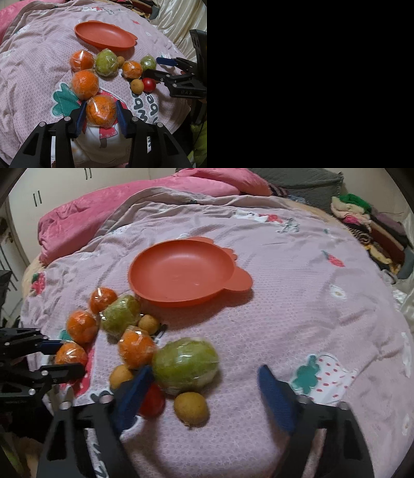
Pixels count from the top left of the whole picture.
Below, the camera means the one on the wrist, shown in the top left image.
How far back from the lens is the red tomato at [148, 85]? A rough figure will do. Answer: 15cm
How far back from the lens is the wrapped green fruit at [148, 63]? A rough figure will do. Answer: 15cm
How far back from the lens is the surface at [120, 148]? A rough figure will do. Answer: 10cm
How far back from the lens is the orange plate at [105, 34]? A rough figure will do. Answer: 21cm
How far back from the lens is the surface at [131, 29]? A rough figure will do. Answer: 27cm
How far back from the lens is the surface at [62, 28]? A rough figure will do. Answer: 18cm
